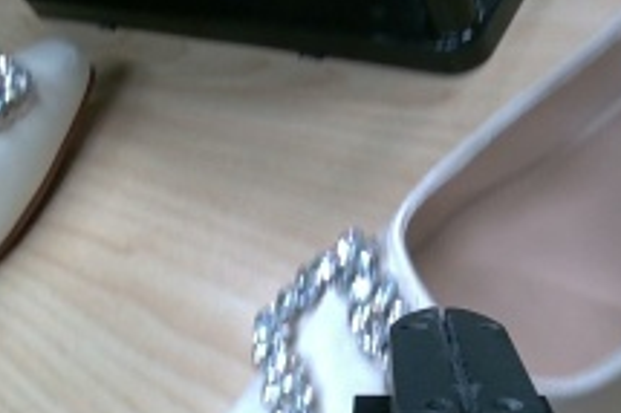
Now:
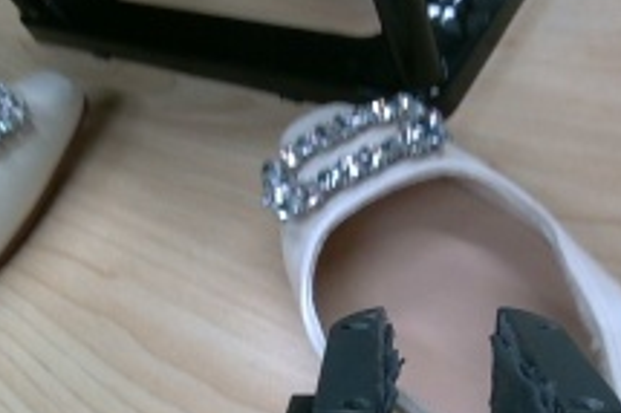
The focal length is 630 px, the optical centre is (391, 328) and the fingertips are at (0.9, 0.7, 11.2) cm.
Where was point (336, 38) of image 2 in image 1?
out of view
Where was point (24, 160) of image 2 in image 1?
[30, 133]
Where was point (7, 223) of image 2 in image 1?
[15, 202]
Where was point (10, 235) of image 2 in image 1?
[18, 215]
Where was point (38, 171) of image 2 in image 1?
[46, 147]
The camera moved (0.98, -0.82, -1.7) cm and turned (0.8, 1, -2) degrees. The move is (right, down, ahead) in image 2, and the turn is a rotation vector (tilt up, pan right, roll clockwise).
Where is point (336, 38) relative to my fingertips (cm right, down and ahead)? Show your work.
Match in image 1: out of view, so can't triangulate
Depth ≈ 25.6 cm
Right of the camera = (x - centre x) · depth / focal length = (336 - 391) · 25.6 / 630 = -2.2 cm
Down from the camera = (y - centre y) · depth / focal length = (38 - 328) · 25.6 / 630 = -11.8 cm
From the fingertips = (right, down, depth) - fingertips = (-2.2, -11.8, 25.6) - (0.9, 0.7, 11.2) = (-3.1, -12.5, 14.4) cm
If I closed now, would that point be between the fingertips? no
